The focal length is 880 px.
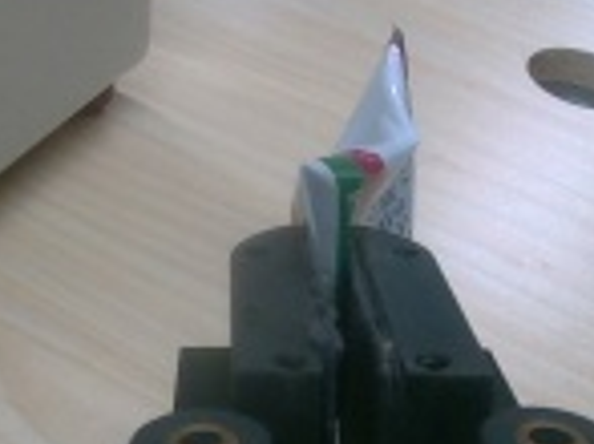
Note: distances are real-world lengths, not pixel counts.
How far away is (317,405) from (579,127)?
305 mm

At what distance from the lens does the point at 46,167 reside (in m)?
0.294

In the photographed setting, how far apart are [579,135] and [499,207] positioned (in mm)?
65

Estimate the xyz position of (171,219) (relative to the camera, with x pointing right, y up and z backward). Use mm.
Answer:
(-41, 1, -284)

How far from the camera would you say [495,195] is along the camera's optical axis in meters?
0.317

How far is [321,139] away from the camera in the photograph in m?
0.328

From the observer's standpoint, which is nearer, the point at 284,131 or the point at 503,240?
the point at 503,240

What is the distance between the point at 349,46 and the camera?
38.3 cm

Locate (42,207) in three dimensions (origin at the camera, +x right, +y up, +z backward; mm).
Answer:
(-83, 5, -280)

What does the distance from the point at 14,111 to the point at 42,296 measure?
0.056 metres

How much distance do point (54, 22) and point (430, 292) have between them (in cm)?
19.8

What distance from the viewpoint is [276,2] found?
1.322 ft

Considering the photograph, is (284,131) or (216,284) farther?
(284,131)

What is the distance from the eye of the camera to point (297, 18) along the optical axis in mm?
395

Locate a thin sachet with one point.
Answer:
[369, 151]

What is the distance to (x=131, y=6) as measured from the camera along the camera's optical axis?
29.5 centimetres

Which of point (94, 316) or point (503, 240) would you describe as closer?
point (94, 316)

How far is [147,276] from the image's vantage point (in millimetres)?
264
